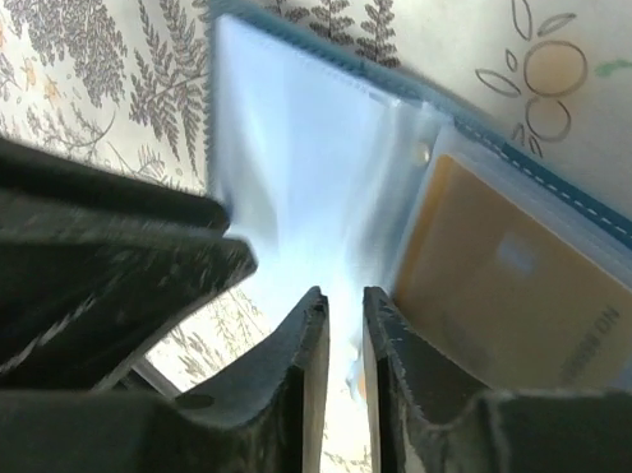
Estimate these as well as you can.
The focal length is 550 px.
Nudging the tan-gold credit card at (521, 309) so it sits further from the image's vertical centre line means moving it which way, left or right? Answer in JSON. Answer: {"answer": "right"}
Is the tan-gold credit card at (521, 309) farther from the left or right edge of the photo? Answer in JSON. Answer: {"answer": "left"}
